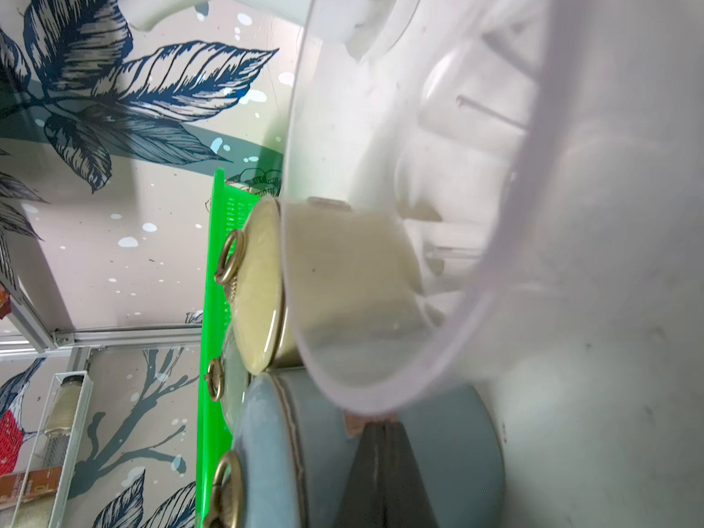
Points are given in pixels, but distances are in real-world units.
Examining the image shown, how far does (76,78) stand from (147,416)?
2.343ft

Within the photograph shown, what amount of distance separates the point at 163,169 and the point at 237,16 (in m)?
0.26

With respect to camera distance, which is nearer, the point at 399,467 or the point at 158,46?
the point at 399,467

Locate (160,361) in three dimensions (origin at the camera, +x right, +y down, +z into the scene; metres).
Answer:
(-0.512, 0.245, 0.883)

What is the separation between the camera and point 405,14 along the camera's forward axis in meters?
0.19

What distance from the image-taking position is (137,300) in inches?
31.25

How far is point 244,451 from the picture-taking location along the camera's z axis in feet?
0.36

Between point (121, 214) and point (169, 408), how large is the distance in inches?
19.60

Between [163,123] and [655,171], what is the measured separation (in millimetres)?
553

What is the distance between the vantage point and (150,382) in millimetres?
852

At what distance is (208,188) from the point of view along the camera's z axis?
57.1cm

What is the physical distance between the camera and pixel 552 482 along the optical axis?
0.10 m

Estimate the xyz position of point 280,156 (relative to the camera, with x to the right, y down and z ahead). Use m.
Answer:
(-0.119, -0.171, 0.534)

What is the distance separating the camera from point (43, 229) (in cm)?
58.4

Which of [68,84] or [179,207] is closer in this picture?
[68,84]

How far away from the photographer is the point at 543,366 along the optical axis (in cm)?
10.6

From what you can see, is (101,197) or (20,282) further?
(20,282)

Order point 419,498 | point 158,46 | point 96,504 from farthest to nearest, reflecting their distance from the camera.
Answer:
point 96,504
point 158,46
point 419,498

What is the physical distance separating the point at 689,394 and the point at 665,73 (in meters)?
0.08

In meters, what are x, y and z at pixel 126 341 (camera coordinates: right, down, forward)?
(-0.577, 0.188, 0.855)

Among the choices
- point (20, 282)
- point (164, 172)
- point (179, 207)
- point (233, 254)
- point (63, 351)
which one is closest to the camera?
point (233, 254)

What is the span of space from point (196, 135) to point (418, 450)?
52.1 cm

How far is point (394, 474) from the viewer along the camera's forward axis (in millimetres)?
70
